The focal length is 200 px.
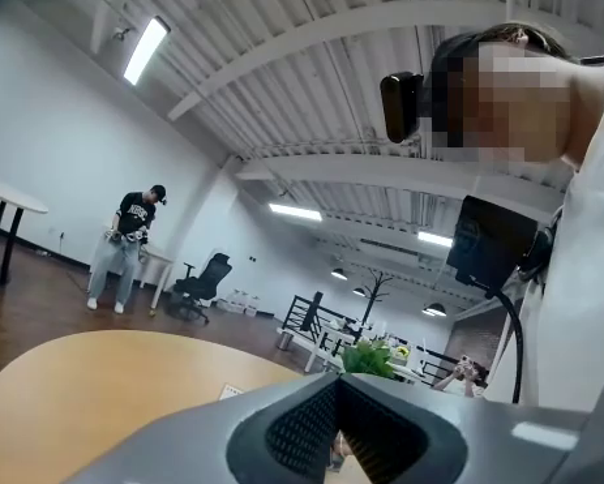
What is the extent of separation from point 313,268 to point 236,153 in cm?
395.3

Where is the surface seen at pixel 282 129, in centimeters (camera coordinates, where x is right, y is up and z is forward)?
(-32.0, 167.7, 284.3)

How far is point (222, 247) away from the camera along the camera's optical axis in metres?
4.507

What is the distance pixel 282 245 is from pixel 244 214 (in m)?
1.602

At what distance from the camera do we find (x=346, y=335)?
244.4cm

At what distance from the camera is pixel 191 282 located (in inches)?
120.41

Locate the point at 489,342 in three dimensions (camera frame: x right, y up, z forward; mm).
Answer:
(3873, -1971, 2613)

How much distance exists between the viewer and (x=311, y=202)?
183.10 inches

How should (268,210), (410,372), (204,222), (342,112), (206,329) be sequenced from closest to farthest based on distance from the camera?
(410,372) < (342,112) < (206,329) < (204,222) < (268,210)

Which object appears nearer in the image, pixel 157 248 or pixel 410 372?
pixel 410 372

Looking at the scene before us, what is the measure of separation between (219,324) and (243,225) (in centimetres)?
243.2

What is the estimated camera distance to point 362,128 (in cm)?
216.4

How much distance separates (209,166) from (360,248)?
393.8 centimetres

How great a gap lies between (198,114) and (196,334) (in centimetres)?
365.4

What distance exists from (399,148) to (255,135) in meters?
2.314

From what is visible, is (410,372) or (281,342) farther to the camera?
(281,342)

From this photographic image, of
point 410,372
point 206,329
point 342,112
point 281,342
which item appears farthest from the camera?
point 281,342

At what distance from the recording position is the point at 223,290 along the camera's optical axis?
183.38 inches

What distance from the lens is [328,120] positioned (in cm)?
232.1

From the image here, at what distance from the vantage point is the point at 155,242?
3.291 m

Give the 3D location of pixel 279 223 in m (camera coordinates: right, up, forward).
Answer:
(-0.643, 0.534, 5.788)

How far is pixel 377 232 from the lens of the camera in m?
3.987

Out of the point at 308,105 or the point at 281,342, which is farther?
the point at 281,342
